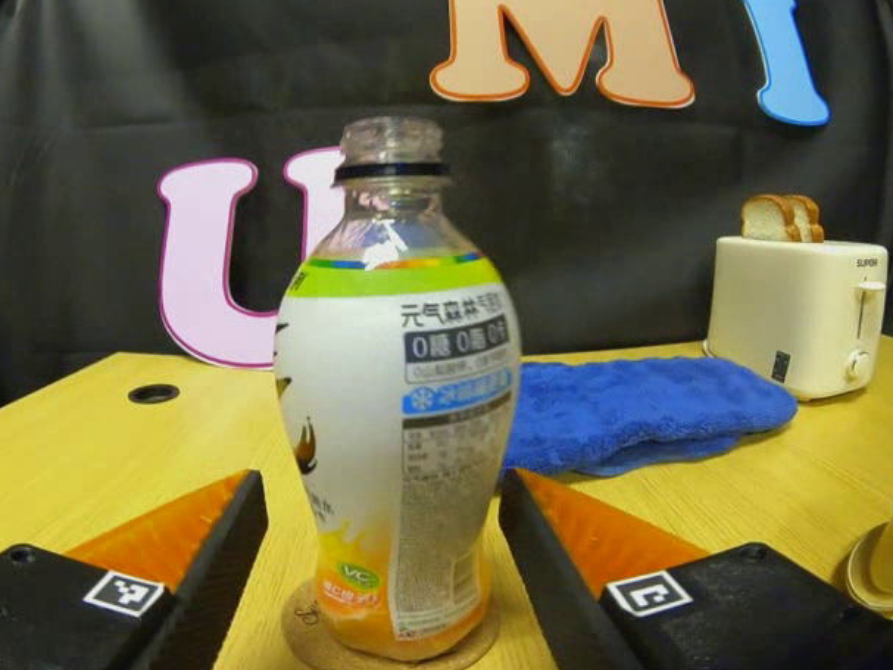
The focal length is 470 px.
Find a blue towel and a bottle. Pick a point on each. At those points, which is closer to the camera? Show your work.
Blue towel: at (614, 417), depth ≈ 26.5 cm
Bottle: at (397, 324), depth ≈ 8.8 cm
Comparison: 8.8 < 26.5
Answer: bottle
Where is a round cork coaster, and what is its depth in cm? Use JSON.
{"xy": [300, 623], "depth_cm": 13.5}
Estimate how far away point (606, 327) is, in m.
0.543
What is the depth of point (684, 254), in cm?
52.2
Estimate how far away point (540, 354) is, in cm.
55.1
